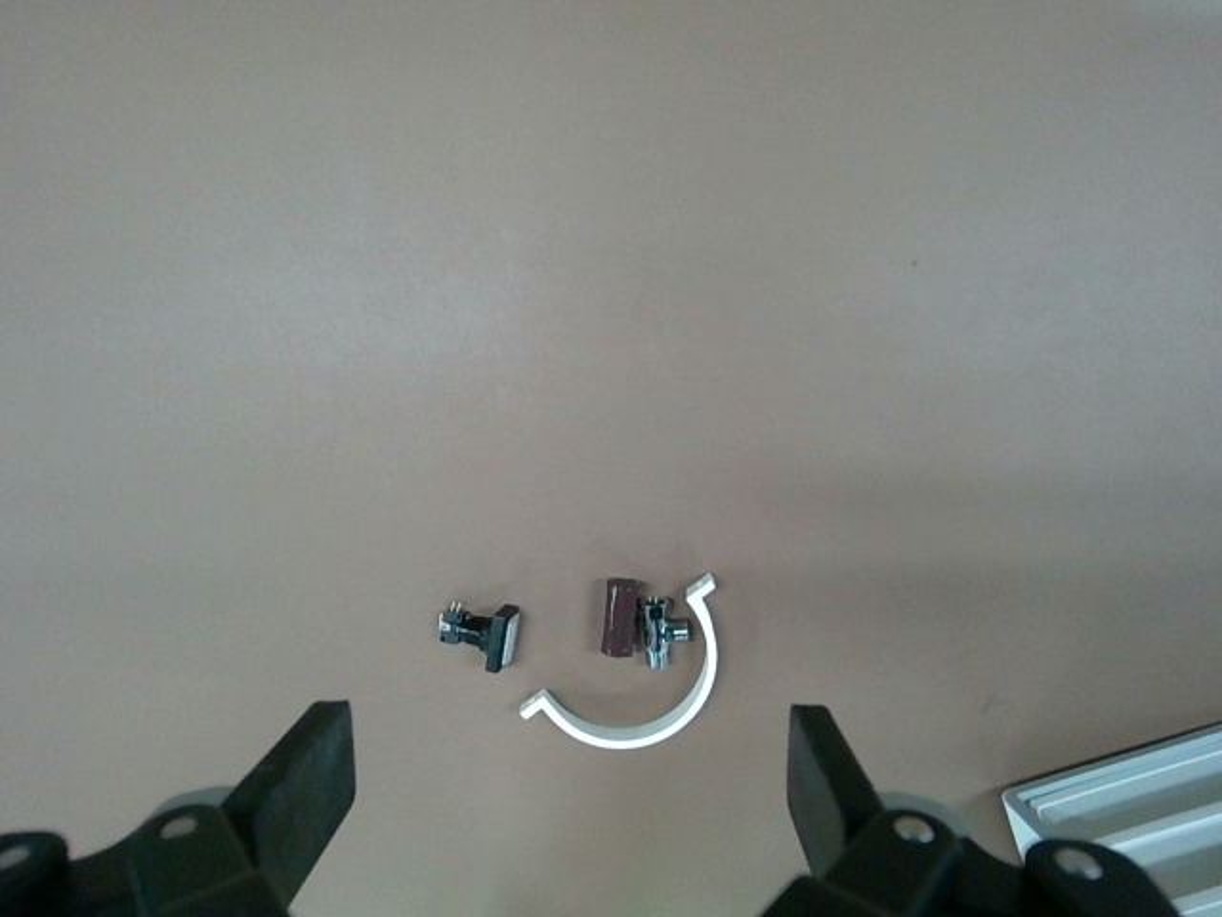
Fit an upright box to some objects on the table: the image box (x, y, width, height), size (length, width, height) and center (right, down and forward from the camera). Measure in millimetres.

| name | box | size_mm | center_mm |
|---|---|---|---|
| dark brown cylinder | [601, 577, 41, 80] | [62, 28, 24] | [8, 131, 617] |
| black metal connector | [439, 602, 82, 70] | [64, 49, 27] | [-111, 148, 619] |
| white curved plastic part | [519, 573, 199, 176] | [195, 96, 17] | [30, 189, 626] |

